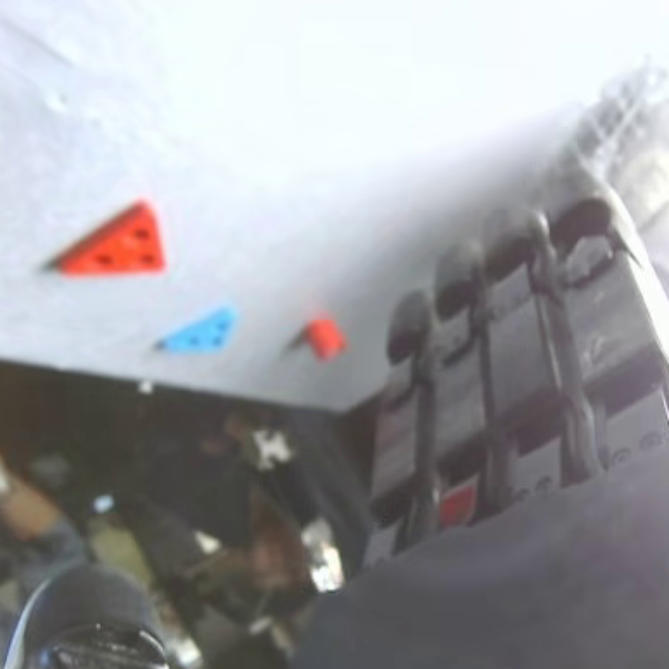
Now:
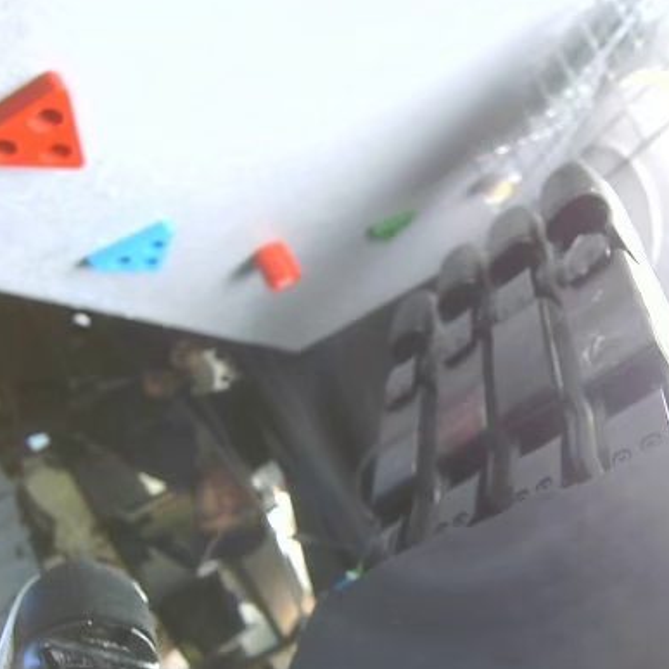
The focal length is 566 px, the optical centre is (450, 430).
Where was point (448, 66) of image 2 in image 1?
[471, 162]
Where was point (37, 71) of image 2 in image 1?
[130, 200]
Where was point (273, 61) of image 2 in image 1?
[320, 175]
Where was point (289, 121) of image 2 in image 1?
[334, 220]
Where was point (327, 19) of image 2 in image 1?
[364, 139]
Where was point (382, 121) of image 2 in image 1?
[415, 212]
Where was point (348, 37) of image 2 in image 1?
[382, 150]
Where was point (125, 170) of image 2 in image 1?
[197, 269]
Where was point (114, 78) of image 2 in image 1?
[191, 200]
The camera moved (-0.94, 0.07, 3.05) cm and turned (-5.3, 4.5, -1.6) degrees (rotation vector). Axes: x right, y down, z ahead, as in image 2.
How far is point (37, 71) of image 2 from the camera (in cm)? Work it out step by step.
In image 1: (130, 200)
Lens distortion: too large to triangulate
Depth ≈ 20.7 cm
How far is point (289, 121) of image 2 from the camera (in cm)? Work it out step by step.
In image 1: (334, 220)
Lens distortion: small
Corrected for the turn = (334, 220) rotated by (5.3, -4.5, 1.6) degrees = (288, 149)
Disparity in y = 149 - 121 = 28 px
Pixels from centre = 149 - 430 = -281 px
Depth = (focal length · move down - pixels from centre · move ahead) / disparity = (566 · 0.07 - (-281) · 3.05) / 28 = (39.62 - (-857.05)) / 28 = 896.67 / 28 = 32.0 cm
